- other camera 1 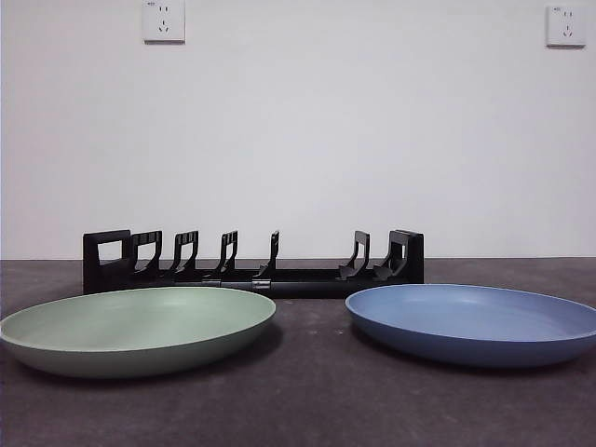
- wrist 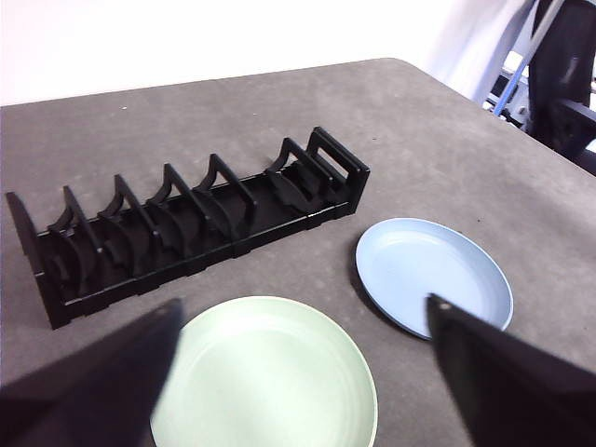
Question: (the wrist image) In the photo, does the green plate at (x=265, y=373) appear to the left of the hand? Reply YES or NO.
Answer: YES

